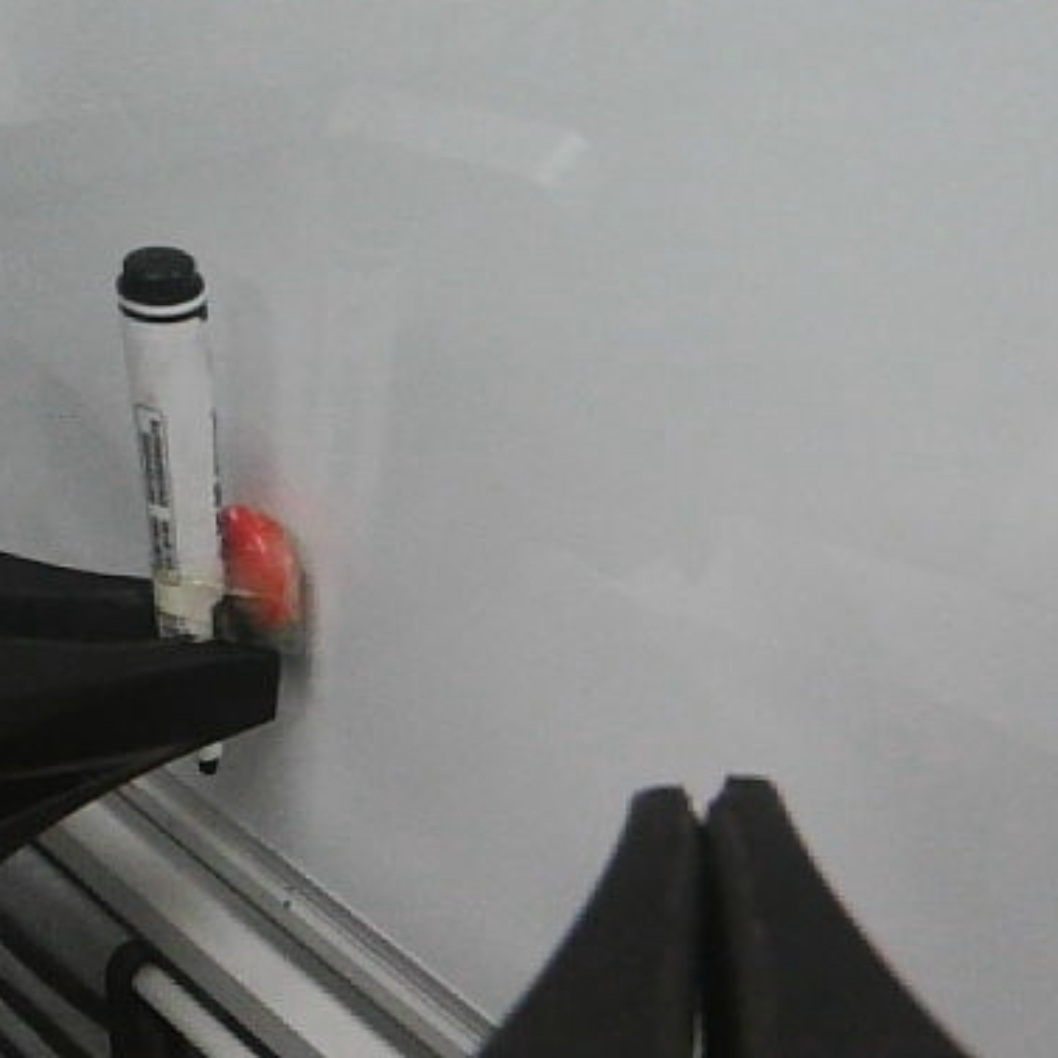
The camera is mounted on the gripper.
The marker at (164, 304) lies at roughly 10.8 inches from the camera.
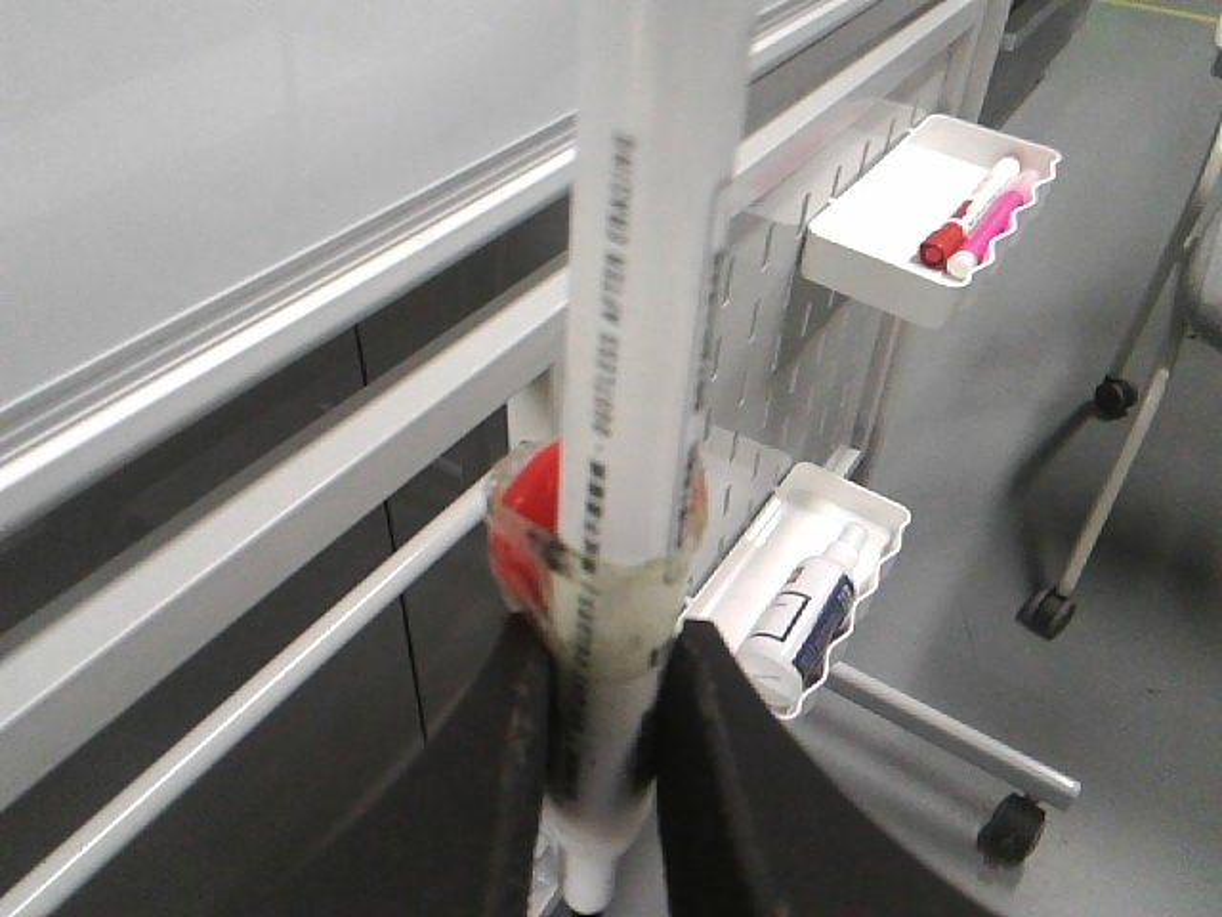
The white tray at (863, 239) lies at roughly 19.9 inches from the camera.
